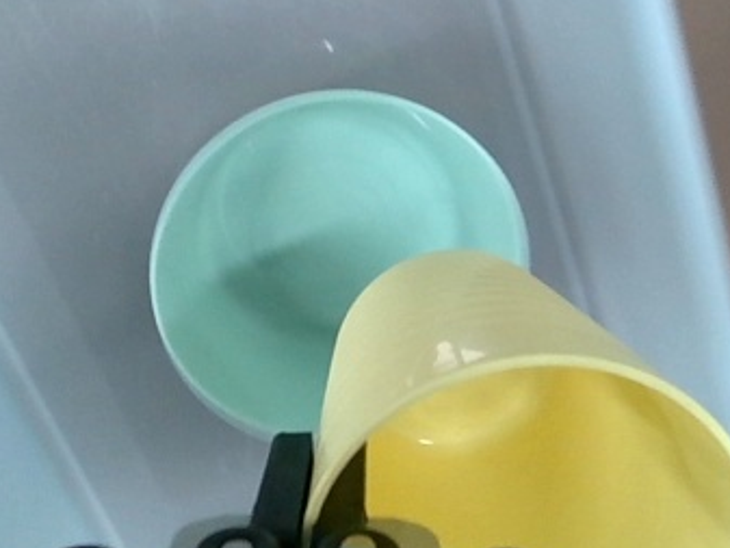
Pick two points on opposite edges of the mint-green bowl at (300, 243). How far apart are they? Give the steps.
Actual size ≈ 12.8 cm
Opposite edges: (170, 355), (462, 130)
Apparent size = √((462 - 170)² + (355 - 130)²) = 369 px
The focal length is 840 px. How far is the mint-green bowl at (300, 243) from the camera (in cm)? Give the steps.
Depth = focal length · actual size / apparent size = 840 · 12.8 / 369 = 29.1 cm
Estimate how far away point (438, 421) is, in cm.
21.7
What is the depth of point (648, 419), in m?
0.179
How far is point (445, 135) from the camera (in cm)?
30.4
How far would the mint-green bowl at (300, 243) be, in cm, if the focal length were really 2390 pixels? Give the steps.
Depth = focal length · actual size / apparent size = 2390 · 12.8 / 369 = 82.9 cm
